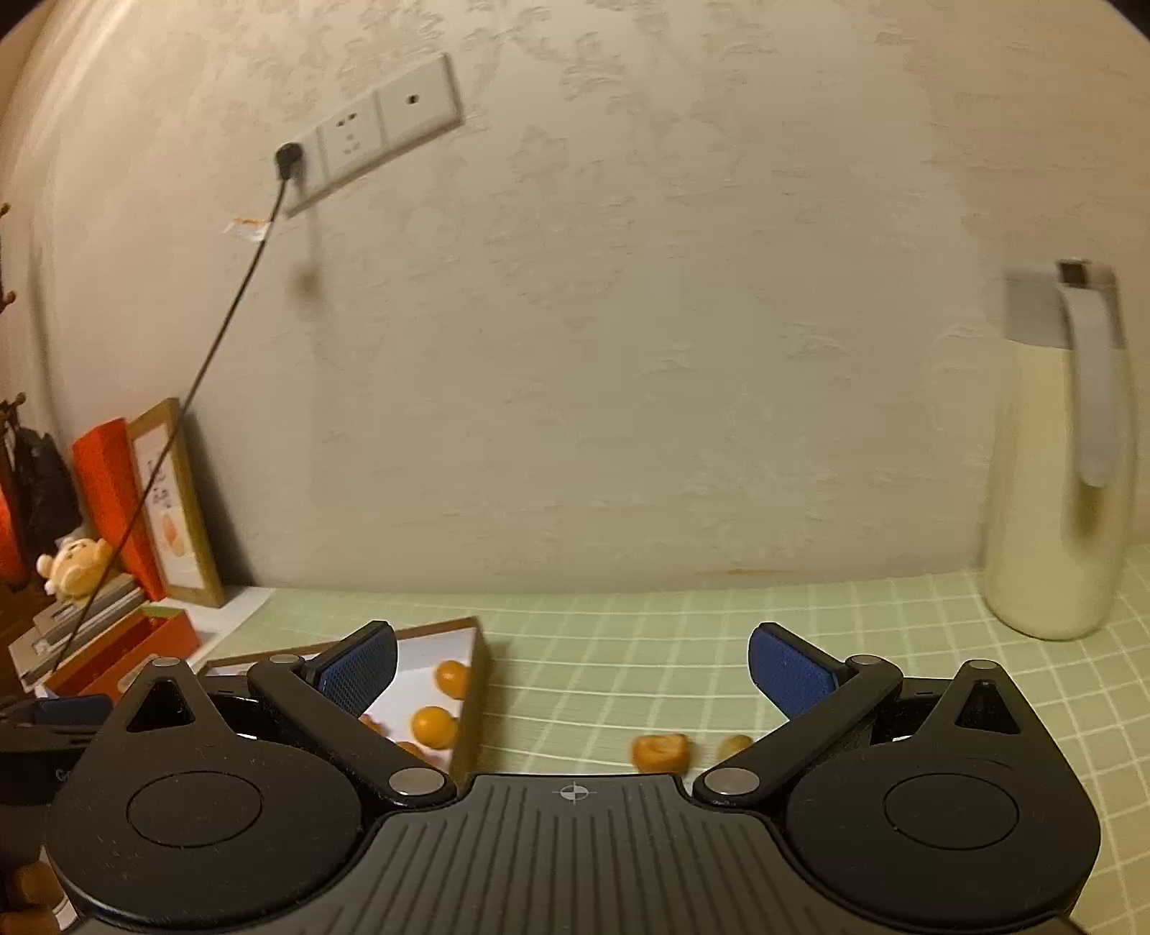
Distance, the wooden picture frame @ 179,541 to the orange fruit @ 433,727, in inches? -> 27.6
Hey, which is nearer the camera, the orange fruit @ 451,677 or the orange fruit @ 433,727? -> orange fruit @ 433,727
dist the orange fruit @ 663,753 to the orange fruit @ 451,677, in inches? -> 7.7
